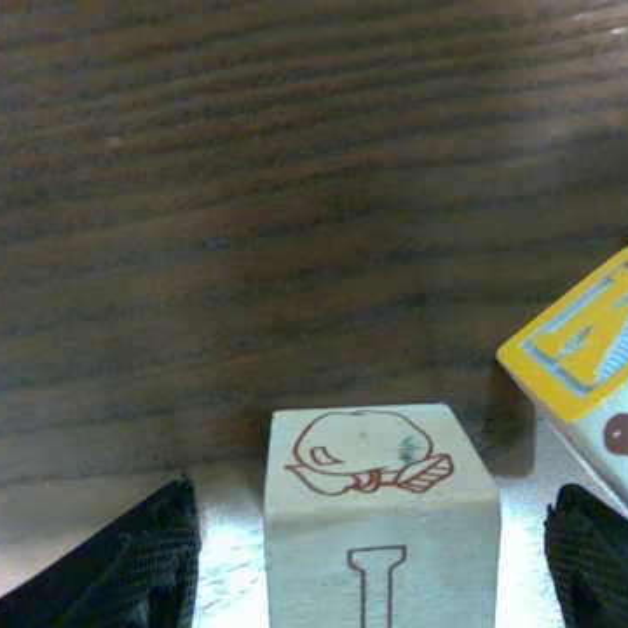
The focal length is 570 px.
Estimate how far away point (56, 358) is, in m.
0.09
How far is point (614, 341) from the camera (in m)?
0.08
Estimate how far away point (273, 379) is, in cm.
9.5
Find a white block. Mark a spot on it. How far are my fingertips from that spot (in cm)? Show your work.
Where the fingertips would meet: at (367, 516), depth ~ 9.5 cm
White block: at (382, 511), depth ~ 7.1 cm
Ahead = object depth - fingertip depth = 7.1 - 9.5 = -2.4 cm
Right of the fingertips ~ 0.2 cm
Down from the fingertips ~ -0.9 cm
Straight-line distance = sqrt(ahead**2 + right**2 + down**2) = sqrt((-2.4)**2 + 0.2**2 + (-0.9)**2) = 2.6 cm
